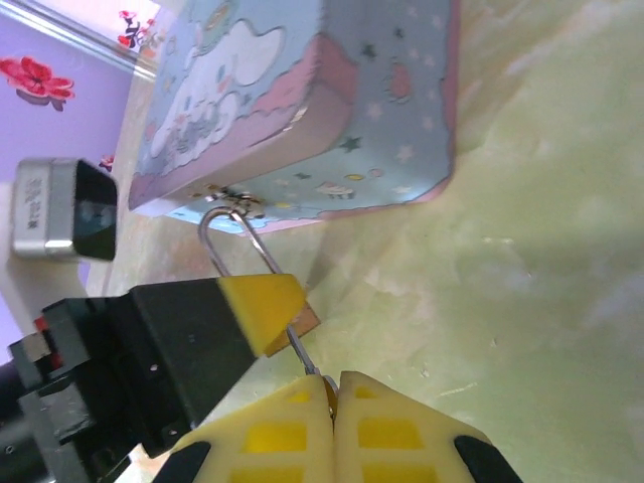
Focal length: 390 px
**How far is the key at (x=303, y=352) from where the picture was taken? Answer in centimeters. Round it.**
17 centimeters

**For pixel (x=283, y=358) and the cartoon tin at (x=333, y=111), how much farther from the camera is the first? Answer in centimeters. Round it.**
10 centimeters

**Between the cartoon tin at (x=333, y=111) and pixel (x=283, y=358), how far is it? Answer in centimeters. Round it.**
14 centimeters

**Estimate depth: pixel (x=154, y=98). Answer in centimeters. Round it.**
24 centimeters

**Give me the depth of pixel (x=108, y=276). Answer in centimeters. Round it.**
55 centimeters

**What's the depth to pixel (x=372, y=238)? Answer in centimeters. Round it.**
18 centimeters

